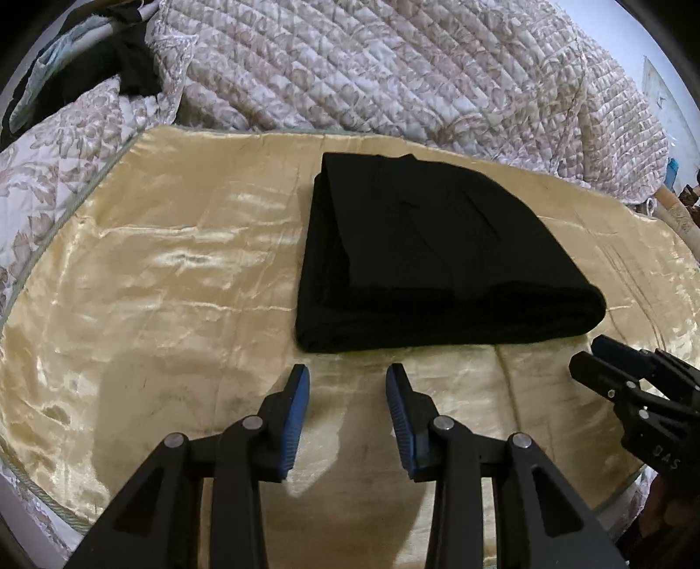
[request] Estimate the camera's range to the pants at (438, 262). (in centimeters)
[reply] 13.8 centimeters.
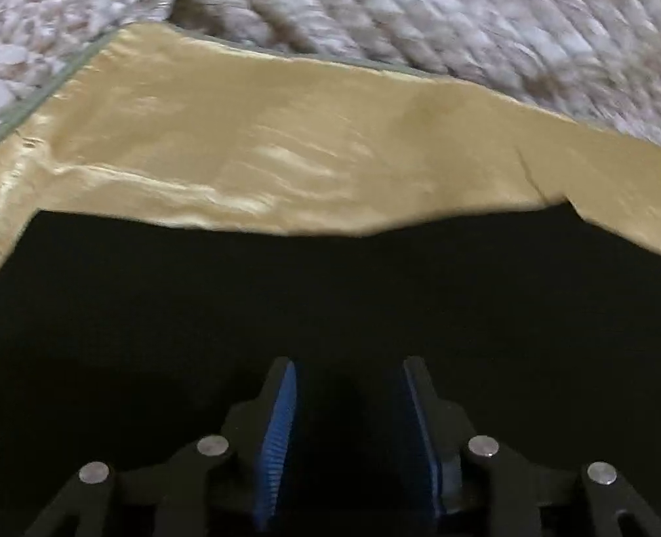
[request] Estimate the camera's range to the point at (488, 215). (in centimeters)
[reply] 21.2 centimeters.
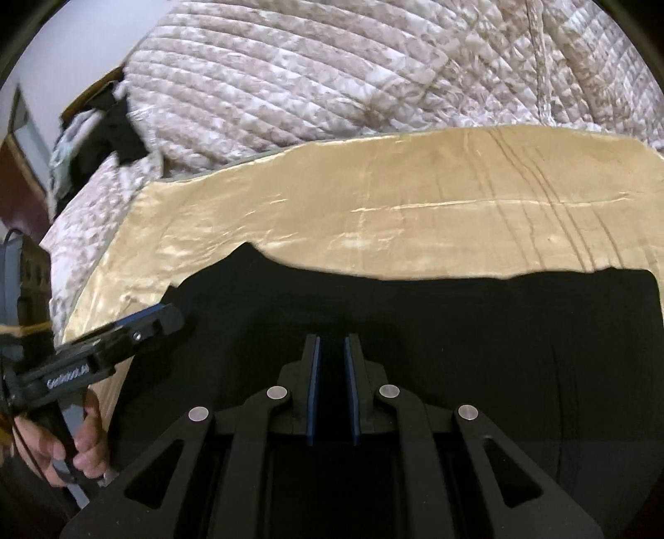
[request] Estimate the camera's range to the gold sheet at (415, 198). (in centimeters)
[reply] 20.4 centimeters.
